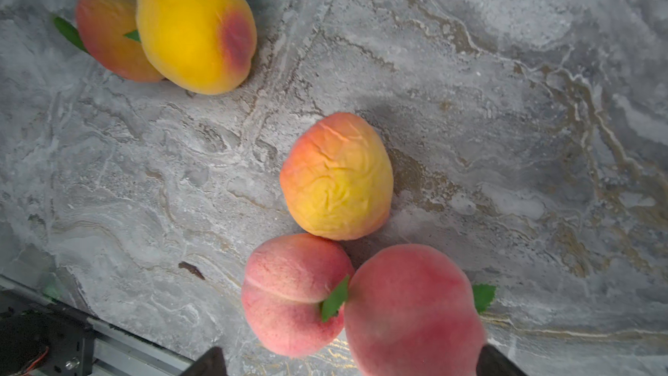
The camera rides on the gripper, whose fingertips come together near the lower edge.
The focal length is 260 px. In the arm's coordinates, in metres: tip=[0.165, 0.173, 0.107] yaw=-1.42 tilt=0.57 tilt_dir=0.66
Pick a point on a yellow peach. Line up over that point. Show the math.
Yellow peach: at (336, 178)
Spot straight below the gripper: (372, 333)
Offset right in the image ≈ -0.021 m
Offset up in the image ≈ 0.069 m
Image right, in the arm's axes = (cos(yaw), sin(yaw)) = (cos(-1.42), sin(-1.42)) = (0.150, -0.989)
Image up, in the arm's axes = (-sin(yaw), cos(yaw)) = (0.989, 0.150)
Move = offset right × image right + offset up × image up = -0.021 × (0.150, -0.989) + 0.069 × (0.989, 0.150) = (0.065, 0.031) m
New position = tip + move = (0.165, 0.173) + (0.065, 0.031) = (0.230, 0.204) m
Length of the move = √(0.065² + 0.031²) = 0.072 m
Lined up to begin with (within 0.02 m)? 0.072 ≥ 0.02, so no
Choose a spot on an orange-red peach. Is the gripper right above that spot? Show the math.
Orange-red peach: at (415, 332)
Spot straight below the gripper: (372, 333)
Offset right in the image ≈ 0.021 m
Offset up in the image ≈ 0.003 m
Image right, in the arm's axes = (cos(yaw), sin(yaw)) = (cos(-1.42), sin(-1.42)) = (0.150, -0.989)
Image up, in the arm's axes = (-sin(yaw), cos(yaw)) = (0.989, 0.150)
Move = offset right × image right + offset up × image up = 0.021 × (0.150, -0.989) + 0.003 × (0.989, 0.150) = (0.006, -0.020) m
New position = tip + move = (0.165, 0.173) + (0.006, -0.020) = (0.171, 0.153) m
Length of the move = √(0.006² + (-0.020)²) = 0.021 m
Lined up (within 0.02 m)? 0.021 ≥ 0.02, so no
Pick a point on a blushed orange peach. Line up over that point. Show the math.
Blushed orange peach: at (105, 10)
Spot straight below the gripper: (372, 333)
Offset right in the image ≈ -0.219 m
Offset up in the image ≈ 0.202 m
Image right, in the arm's axes = (cos(yaw), sin(yaw)) = (cos(-1.42), sin(-1.42)) = (0.150, -0.989)
Image up, in the arm's axes = (-sin(yaw), cos(yaw)) = (0.989, 0.150)
Move = offset right × image right + offset up × image up = -0.219 × (0.150, -0.989) + 0.202 × (0.989, 0.150) = (0.167, 0.247) m
New position = tip + move = (0.165, 0.173) + (0.167, 0.247) = (0.332, 0.420) m
Length of the move = √(0.167² + 0.247²) = 0.298 m
Lined up to begin with (within 0.02 m)? 0.298 ≥ 0.02, so no
